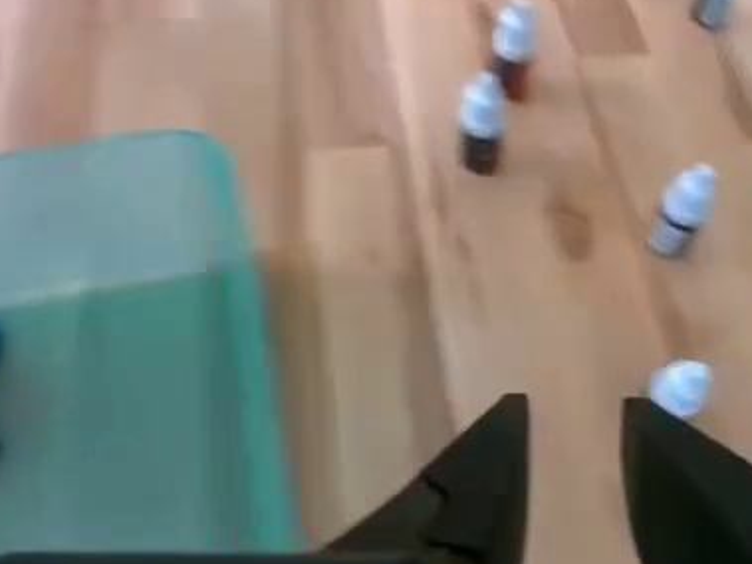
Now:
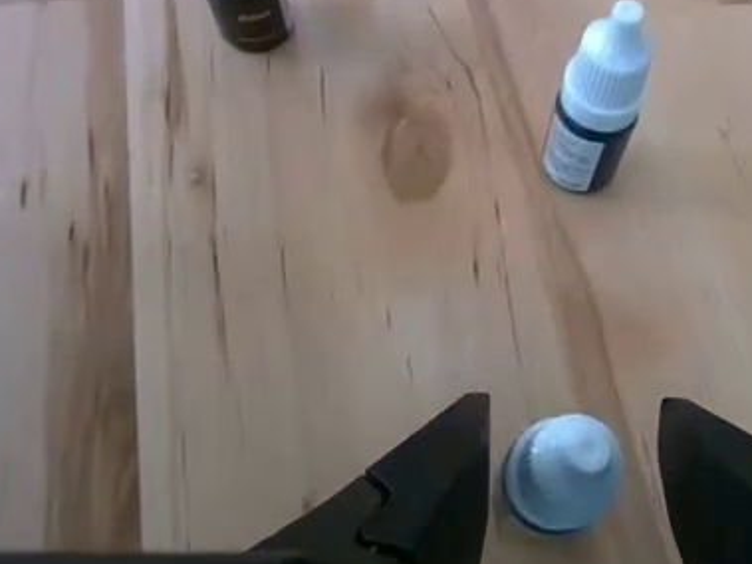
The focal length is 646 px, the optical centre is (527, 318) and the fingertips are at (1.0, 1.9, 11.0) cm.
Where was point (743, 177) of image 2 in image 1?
out of view
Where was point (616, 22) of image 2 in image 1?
[698, 175]
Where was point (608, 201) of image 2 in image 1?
[685, 262]
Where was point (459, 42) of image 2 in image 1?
[595, 170]
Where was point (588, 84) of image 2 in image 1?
[680, 201]
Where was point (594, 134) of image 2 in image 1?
[682, 228]
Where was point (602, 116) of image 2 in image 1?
[687, 218]
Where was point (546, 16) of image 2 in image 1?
[647, 158]
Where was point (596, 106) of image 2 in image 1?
[684, 213]
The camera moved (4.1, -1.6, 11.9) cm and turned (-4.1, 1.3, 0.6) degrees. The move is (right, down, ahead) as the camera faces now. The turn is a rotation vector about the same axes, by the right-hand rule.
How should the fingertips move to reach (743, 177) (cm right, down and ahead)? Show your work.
Match in image 1: out of view, so can't triangulate
Depth ≈ 16.7 cm
Right of the camera = (x − centre x) × depth / focal length = (743 − 527) × 16.7 / 646 = 5.6 cm
Down from the camera = (y − centre y) × depth / focal length = (177 − 318) × 16.7 / 646 = -3.6 cm
Offset = (right, down, depth) − fingertips = (5.6, -3.6, 16.7) − (1.0, 1.9, 11.0) = (4.6, -5.5, 5.7) cm
Is that point where the fingertips would close? no
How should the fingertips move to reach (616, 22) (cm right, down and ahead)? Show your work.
Match in image 1: (698, 175)
Lens distortion: small
Without the rotation = (698, 175) rotated by (4.1, -1.3, -0.6) degrees = (684, 125)
Shift in y = 125 − 22 = 103 px
Pixels from centre = 125 − 318 = -193 px
Depth = (focal length × move down − pixels from centre × move ahead) / shift = (646 × (-1.6) − (-193) × 11.9) / 103 = (-1033.6 − (-2296.7)) / 103 = 1263.1 / 103 = 12.3 cm
Right of the camera = (x − centre x) × depth / focal length = (616 − 527) × 12.3 / 646 = 1.7 cm
Down from the camera = (y − centre y) × depth / focal length = (22 − 318) × 12.3 / 646 = -5.6 cm
Offset = (right, down, depth) − fingertips = (1.7, -5.6, 12.3) − (1.0, 1.9, 11.0) = (0.7, -7.5, 1.3) cm
Is that point where the fingertips would close? no
